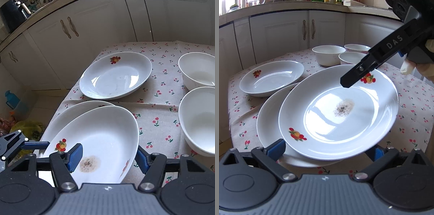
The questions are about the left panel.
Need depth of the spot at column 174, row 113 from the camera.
22.4 centimeters
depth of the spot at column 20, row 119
134.3 centimeters
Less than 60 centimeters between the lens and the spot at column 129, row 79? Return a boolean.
True
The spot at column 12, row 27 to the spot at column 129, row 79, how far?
114.6 centimeters
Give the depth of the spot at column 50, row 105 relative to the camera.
137.7 centimeters
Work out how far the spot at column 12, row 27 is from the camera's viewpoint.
77.0 centimeters
